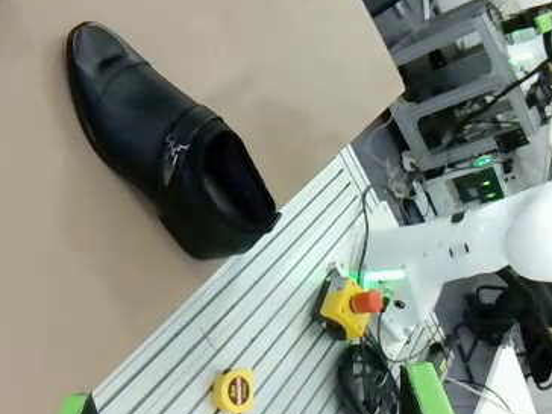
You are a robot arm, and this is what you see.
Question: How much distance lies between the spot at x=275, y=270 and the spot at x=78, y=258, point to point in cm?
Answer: 42.7 cm

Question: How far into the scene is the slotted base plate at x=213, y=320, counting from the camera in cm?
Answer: 74.3 cm

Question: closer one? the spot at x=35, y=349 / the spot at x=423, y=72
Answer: the spot at x=35, y=349

